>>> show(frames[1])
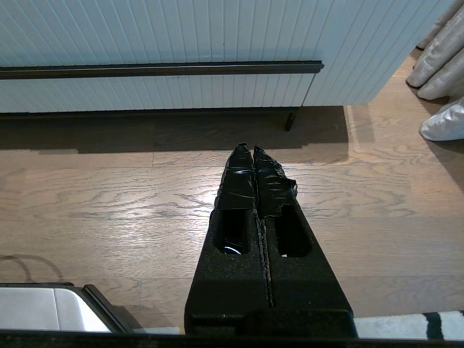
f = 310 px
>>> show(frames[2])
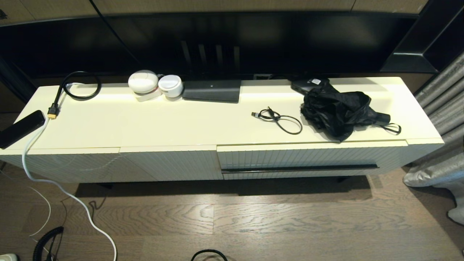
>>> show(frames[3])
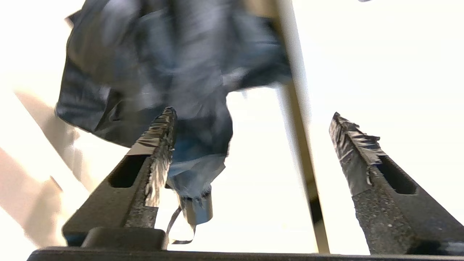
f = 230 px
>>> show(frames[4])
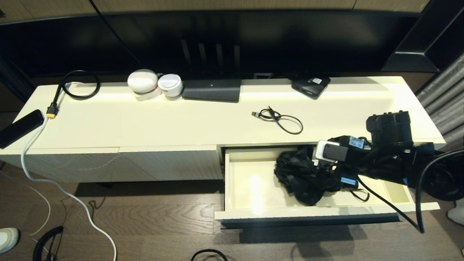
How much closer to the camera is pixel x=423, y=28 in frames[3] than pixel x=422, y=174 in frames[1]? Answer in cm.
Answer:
56.2 cm
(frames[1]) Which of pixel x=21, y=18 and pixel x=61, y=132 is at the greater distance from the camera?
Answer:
pixel x=61, y=132
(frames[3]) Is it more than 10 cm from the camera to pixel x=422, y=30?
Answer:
yes
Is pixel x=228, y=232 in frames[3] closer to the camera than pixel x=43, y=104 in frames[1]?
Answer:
yes
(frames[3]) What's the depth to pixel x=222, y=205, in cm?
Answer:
32.1 cm
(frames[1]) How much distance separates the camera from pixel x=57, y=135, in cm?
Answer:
78.2 cm
